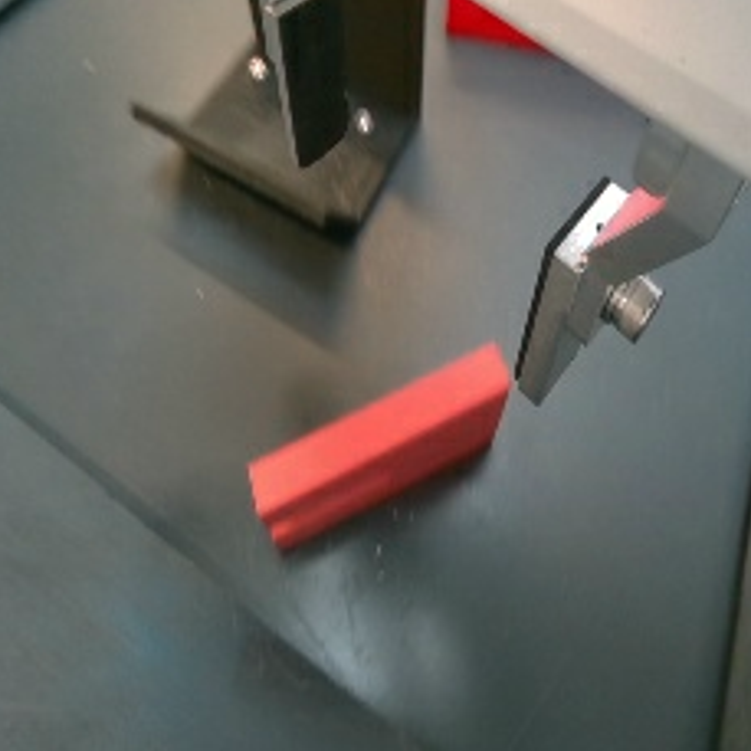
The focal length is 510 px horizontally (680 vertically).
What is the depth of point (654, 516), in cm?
21.7
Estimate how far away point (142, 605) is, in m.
0.18
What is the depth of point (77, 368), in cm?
24.5
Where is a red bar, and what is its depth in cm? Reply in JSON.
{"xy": [444, 418], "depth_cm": 19.2}
